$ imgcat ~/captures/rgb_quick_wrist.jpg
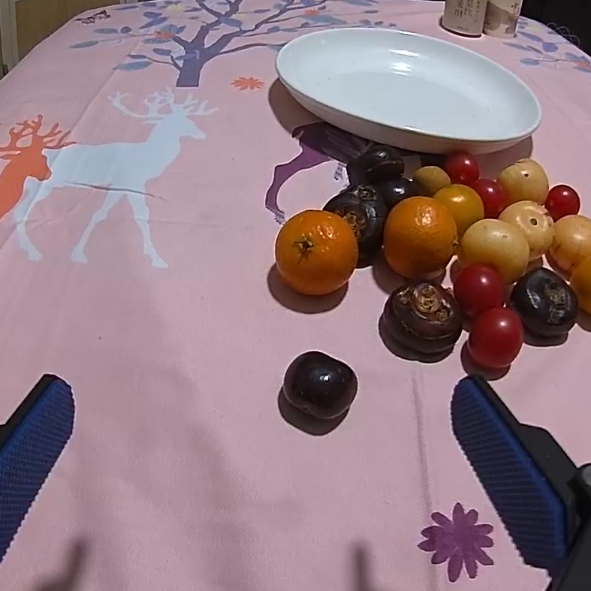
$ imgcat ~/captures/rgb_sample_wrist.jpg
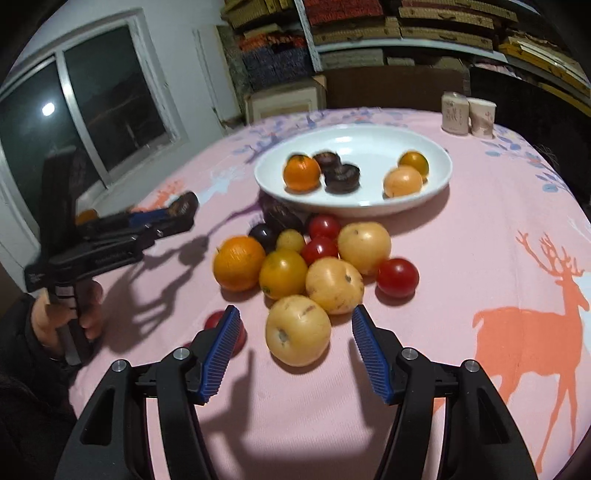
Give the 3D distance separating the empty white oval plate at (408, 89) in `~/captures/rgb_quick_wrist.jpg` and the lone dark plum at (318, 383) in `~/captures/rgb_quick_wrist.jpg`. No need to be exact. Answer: Approximately 351 mm.
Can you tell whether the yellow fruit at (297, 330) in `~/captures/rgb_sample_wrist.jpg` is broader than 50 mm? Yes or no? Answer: No.
